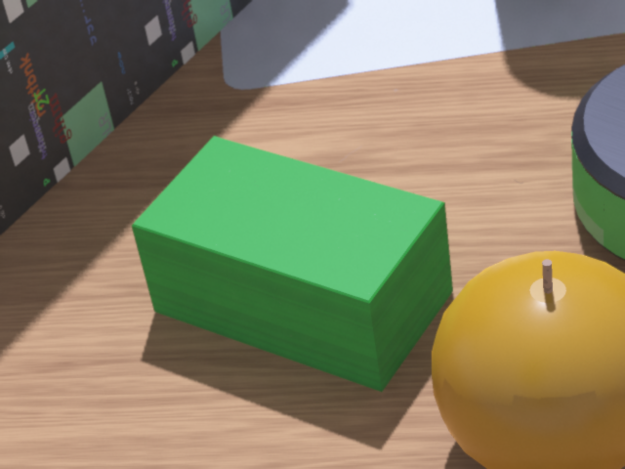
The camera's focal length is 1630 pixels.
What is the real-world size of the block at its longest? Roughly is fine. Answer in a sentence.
Judging from the image, the block is about 10 cm long.
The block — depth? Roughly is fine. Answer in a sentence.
The estimated depth of the block from the camera is 49 cm.
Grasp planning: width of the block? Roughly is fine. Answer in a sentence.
The block has a width of 6 cm.
